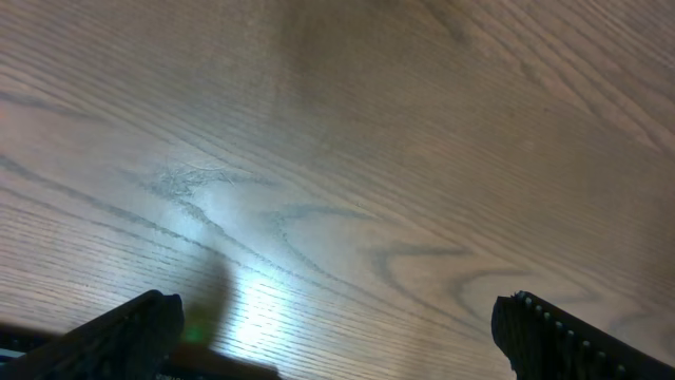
I'd like the distance from the camera to the spot at (485,215). Answer: Approximately 35.9cm.
What's the range from the camera to the spot at (264,344)? Answer: Estimated at 34.7cm.
Say the depth of the spot at (0,306). Answer: It's about 29.3cm away.
For this image, is the camera closer to the spot at (411,300) or not, when compared with the spot at (284,65)? Answer: No.
Is the spot at (271,358) nearer to the camera than the spot at (268,128), or the other way round? Answer: Closer: the spot at (268,128)
